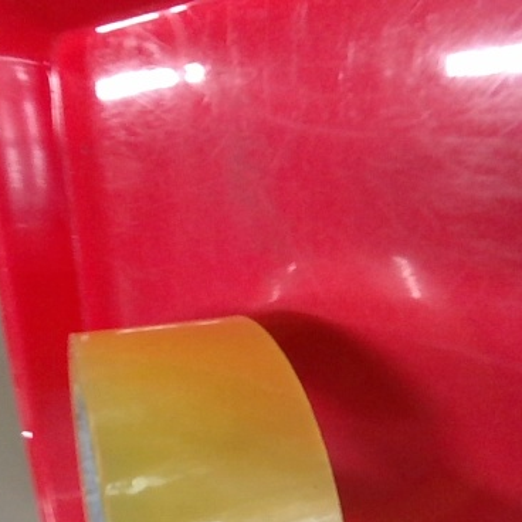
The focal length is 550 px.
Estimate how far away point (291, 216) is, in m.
0.160
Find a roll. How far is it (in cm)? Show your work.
Pixel: (206, 497)
Endpoints: (89, 521), (335, 488)
Span in the image = √((335 - 89)² + (521 - 488)²) = 248 px
Physical span ≈ 5.2 cm
Distance from the camera = focal length · physical span / span in the image = 550 · 5.2 / 248 = 11.5 cm
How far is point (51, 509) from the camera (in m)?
0.276
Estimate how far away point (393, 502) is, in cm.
16.5
